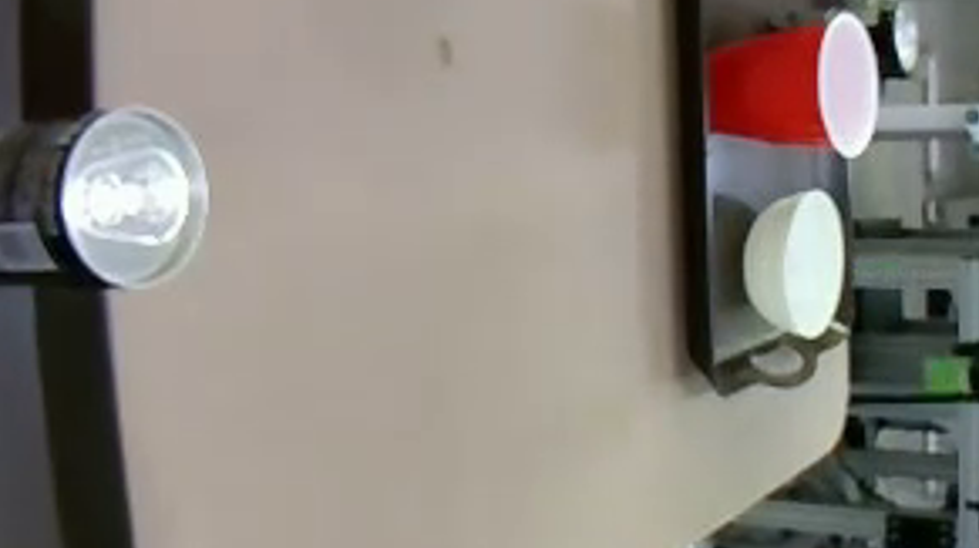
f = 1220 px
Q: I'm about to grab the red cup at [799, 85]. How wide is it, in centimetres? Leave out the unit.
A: 9.2
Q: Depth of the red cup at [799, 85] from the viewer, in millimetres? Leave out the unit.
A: 940
